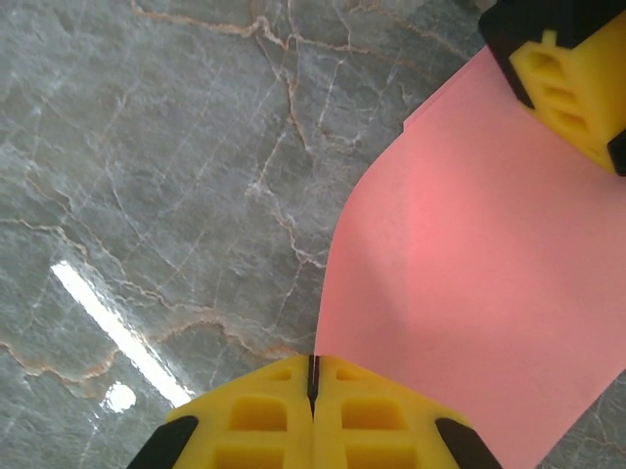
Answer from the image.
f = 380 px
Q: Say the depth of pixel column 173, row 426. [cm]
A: approx. 6.1cm
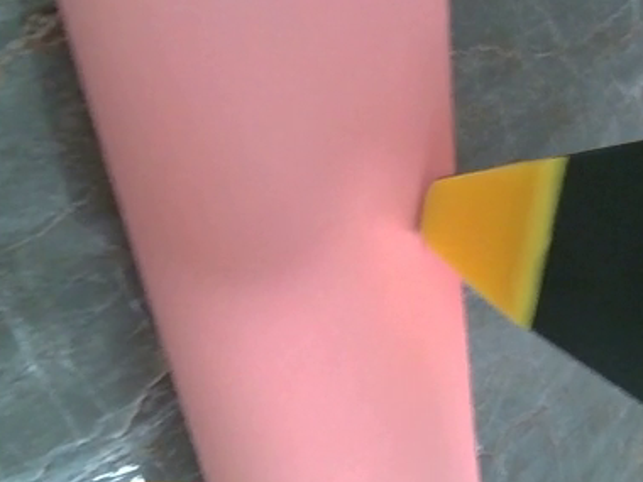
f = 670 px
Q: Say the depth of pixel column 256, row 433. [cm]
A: approx. 14.8cm
